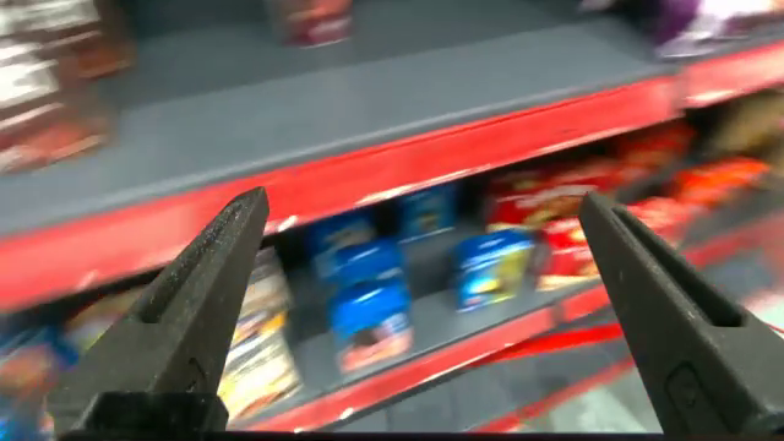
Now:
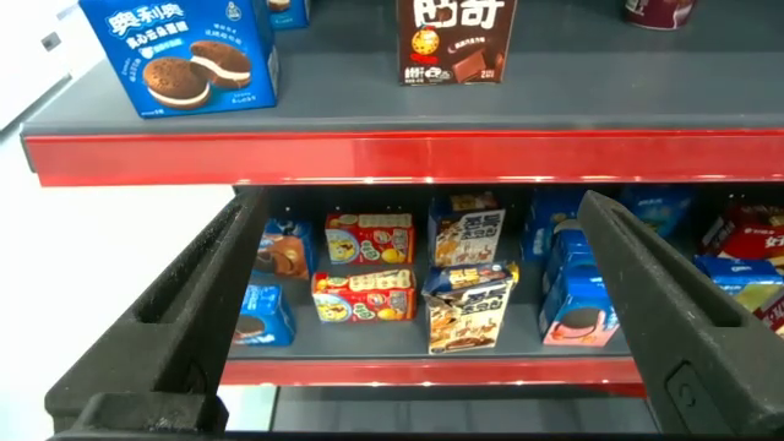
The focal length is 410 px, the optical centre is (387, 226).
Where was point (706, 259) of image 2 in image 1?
[463, 244]
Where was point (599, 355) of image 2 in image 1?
[402, 364]
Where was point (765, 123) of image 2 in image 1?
[362, 145]
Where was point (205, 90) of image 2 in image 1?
out of view
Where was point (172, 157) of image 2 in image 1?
out of view
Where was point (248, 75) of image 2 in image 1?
out of view
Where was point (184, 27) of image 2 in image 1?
out of view
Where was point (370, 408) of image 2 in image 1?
out of view
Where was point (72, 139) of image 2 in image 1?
out of view
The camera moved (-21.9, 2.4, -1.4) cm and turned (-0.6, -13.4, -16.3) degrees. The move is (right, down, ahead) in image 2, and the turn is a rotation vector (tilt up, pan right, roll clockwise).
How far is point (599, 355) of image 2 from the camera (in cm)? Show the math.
In image 1: (402, 364)
Lens distortion: small
Without the rotation = (402, 364) rotated by (0.6, 13.4, 16.3) degrees = (459, 375)
Disparity in x = 459 - 599 = -140 px
Pixels from centre = 459 - 387 = 72 px
Depth = (focal length · move right - pixels from centre · move ahead) / disparity = (410 · (-21.9) - 72 · (-1.4)) / (-140) = (-8979 - (-100.8)) / (-140) = -8878.2 / (-140) = 63.4 cm
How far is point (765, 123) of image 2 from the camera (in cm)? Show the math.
In image 1: (362, 145)
Lens distortion: small
Without the rotation = (362, 145) rotated by (0.6, 13.4, 16.3) degrees = (483, 149)
Disparity in x = 483 - 765 = -282 px
Pixels from centre = 483 - 387 = 96 px
Depth = (focal length · move right - pixels from centre · move ahead) / disparity = (410 · (-21.9) - 96 · (-1.4)) / (-282) = (-8979 - (-134.4)) / (-282) = -8844.6 / (-282) = 31.4 cm
